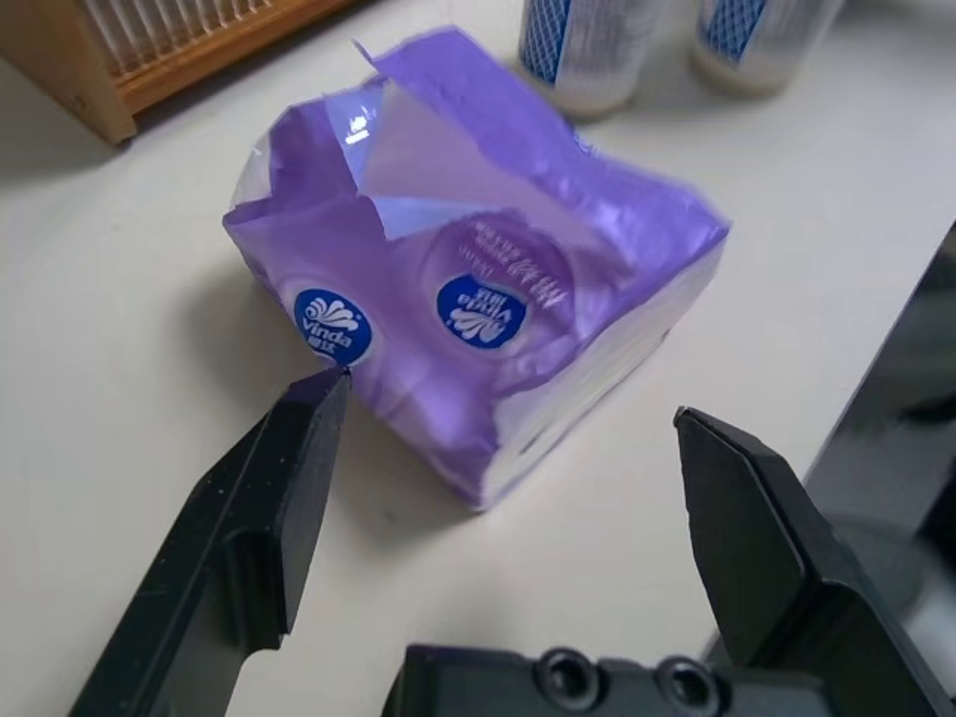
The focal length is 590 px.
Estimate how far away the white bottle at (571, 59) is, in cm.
25.9
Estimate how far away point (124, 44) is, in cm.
22.7
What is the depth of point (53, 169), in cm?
23.6
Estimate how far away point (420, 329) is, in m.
0.151
